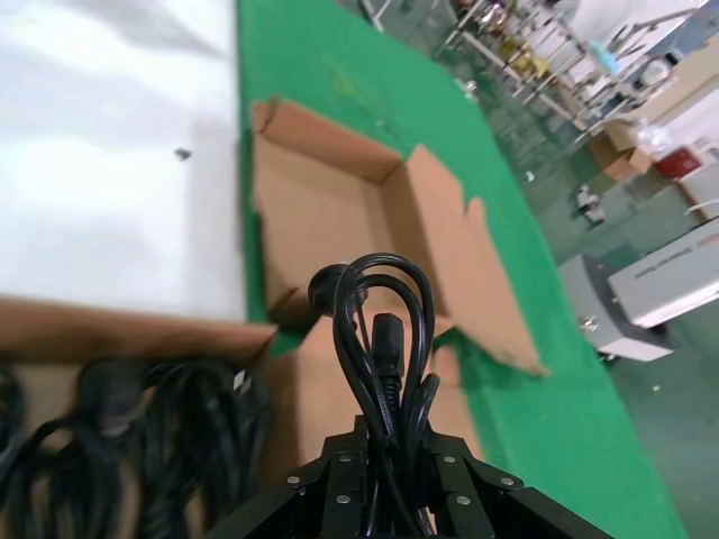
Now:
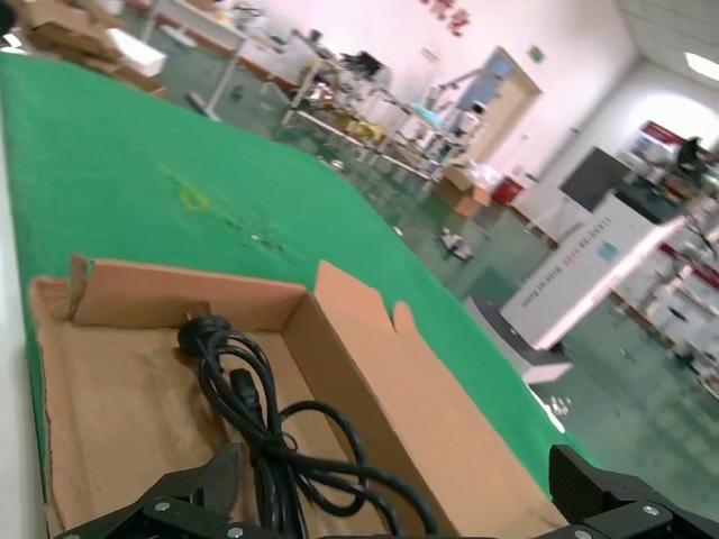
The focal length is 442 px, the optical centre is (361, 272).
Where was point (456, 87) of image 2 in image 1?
[654, 28]
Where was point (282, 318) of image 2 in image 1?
[382, 174]
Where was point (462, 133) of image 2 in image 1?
[642, 85]
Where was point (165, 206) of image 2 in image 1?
[323, 85]
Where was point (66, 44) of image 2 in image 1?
out of view
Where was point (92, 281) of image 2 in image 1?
[278, 112]
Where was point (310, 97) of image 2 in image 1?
[481, 19]
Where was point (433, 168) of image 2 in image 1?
[593, 120]
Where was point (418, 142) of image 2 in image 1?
[587, 87]
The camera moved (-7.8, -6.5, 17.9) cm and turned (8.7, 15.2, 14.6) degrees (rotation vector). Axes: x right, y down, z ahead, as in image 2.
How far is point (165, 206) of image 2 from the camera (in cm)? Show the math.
Same point in image 1: (323, 85)
Lens distortion: small
Without the rotation = (323, 85) rotated by (-8.7, -15.2, -14.6) degrees = (165, 180)
Parallax in y = 180 - 206 = -26 px
Pixels from centre = 180 - 272 = -92 px
Depth = (focal length * move down - pixels from centre * move ahead) / parallax = (442 * (-6.5) - (-92) * 17.9) / (-26) = (-2873 - (-1646.8)) / (-26) = -1226.2 / (-26) = 47.2 cm
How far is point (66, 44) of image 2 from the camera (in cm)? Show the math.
Same point in image 1: out of view, so can't triangulate
Depth by eye ~ 137.5 cm
